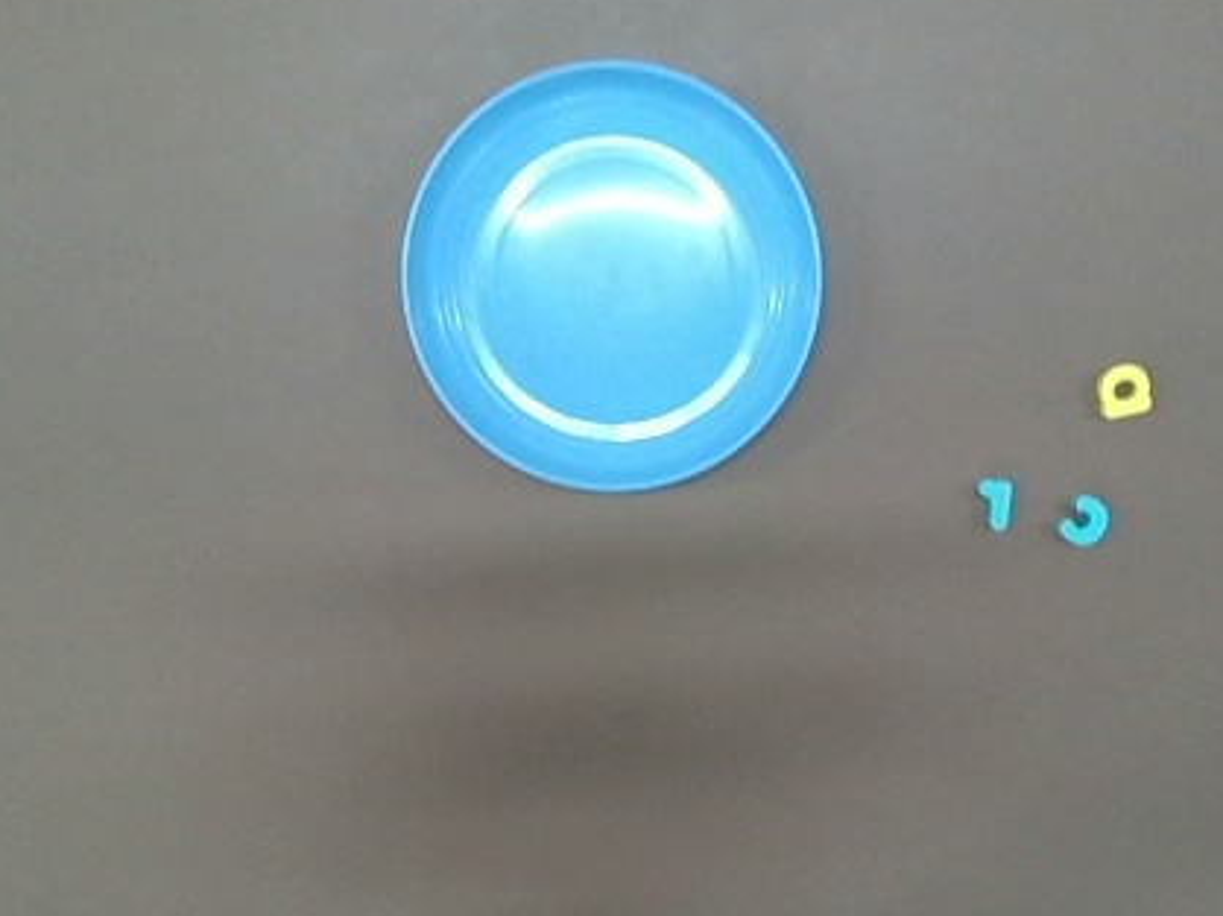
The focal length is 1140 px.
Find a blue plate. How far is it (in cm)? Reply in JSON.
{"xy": [615, 235], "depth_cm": 54.6}
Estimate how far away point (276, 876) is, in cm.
62.8
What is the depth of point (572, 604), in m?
0.594
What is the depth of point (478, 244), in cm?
54.2
